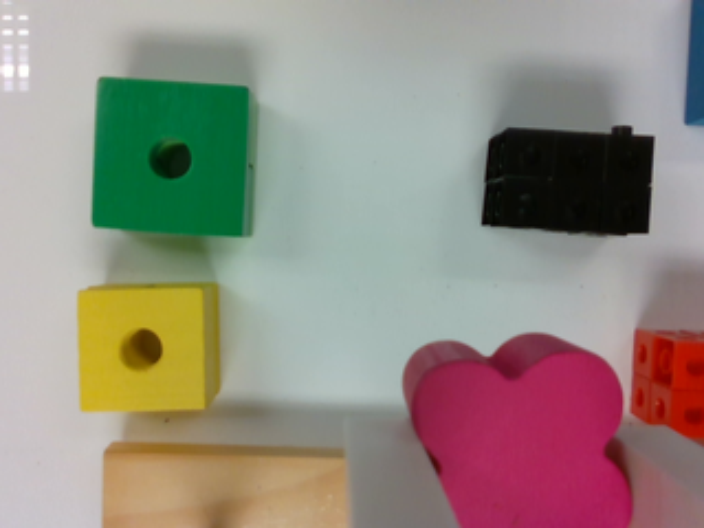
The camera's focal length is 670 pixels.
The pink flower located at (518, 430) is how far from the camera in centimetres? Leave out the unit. 12.4
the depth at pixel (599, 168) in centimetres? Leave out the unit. 26.4
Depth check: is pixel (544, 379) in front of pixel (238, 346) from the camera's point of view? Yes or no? yes
